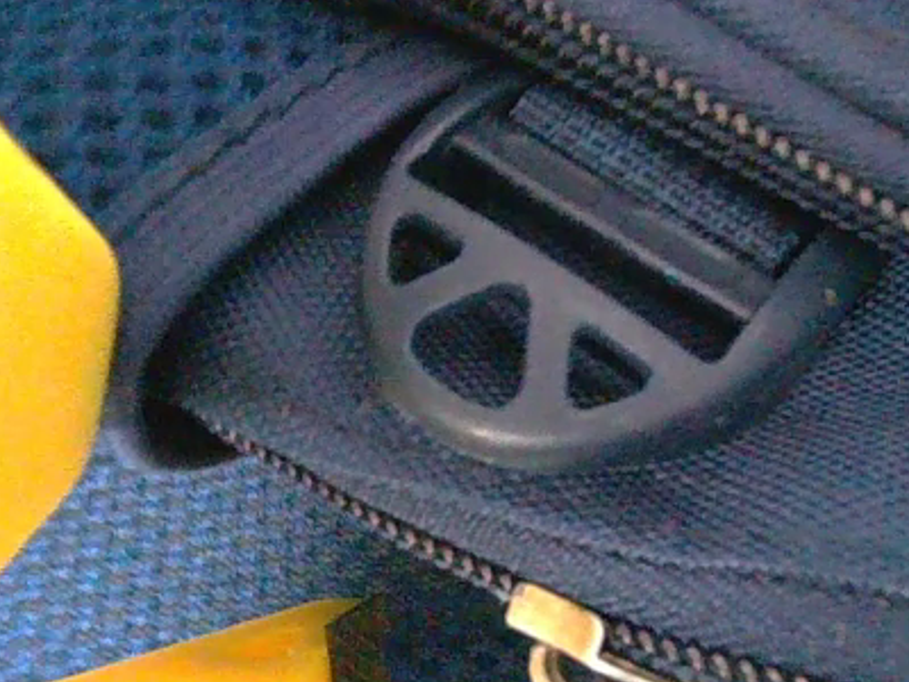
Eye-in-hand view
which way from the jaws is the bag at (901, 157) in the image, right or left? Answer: right
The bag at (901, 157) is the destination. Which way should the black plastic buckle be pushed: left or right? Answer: right
